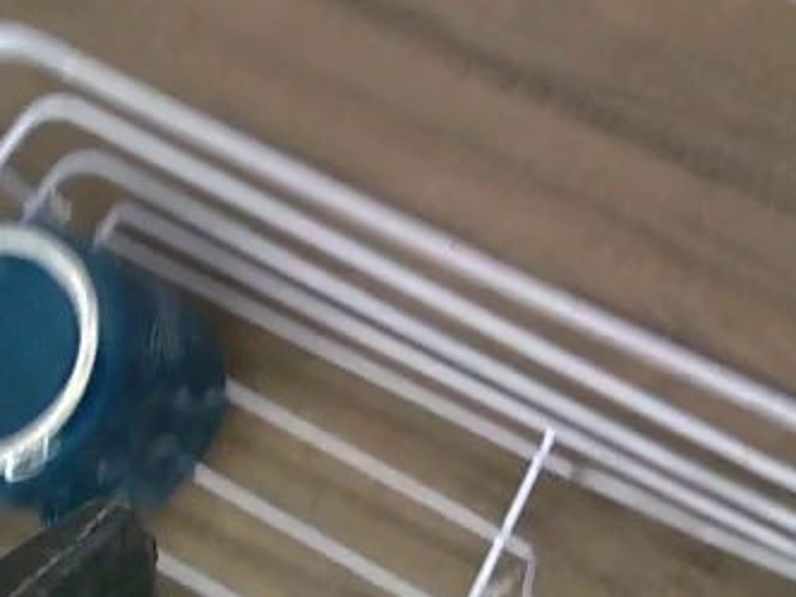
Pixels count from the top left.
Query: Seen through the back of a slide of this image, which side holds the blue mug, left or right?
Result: right
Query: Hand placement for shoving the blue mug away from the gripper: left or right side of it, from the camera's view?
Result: right
